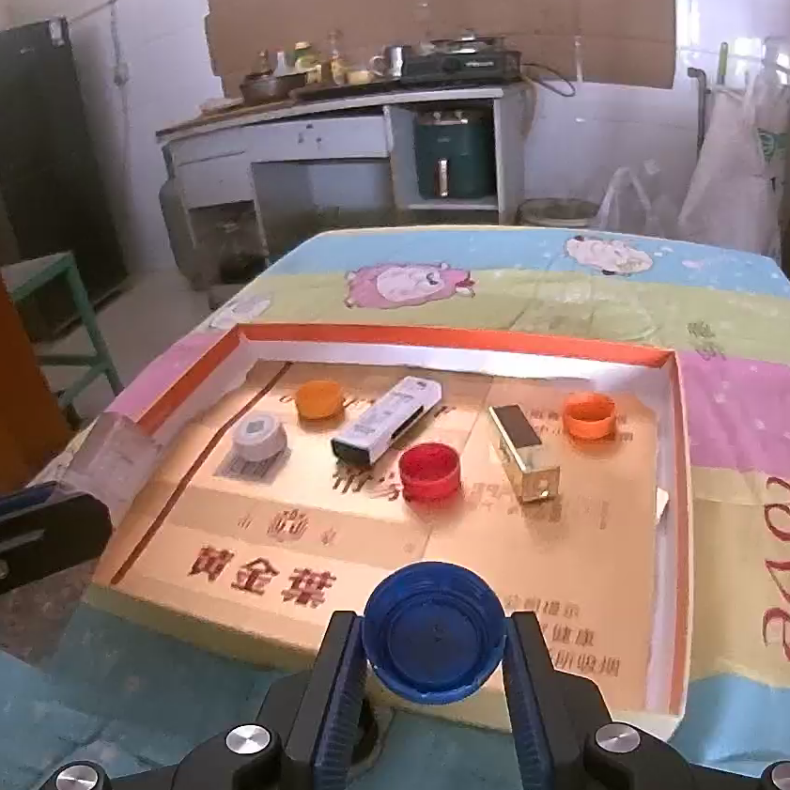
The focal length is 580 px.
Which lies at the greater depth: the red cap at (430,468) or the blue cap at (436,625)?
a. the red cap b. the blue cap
a
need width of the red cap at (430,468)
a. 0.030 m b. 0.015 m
a
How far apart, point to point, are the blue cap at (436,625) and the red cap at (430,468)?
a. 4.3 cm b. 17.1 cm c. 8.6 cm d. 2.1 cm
b
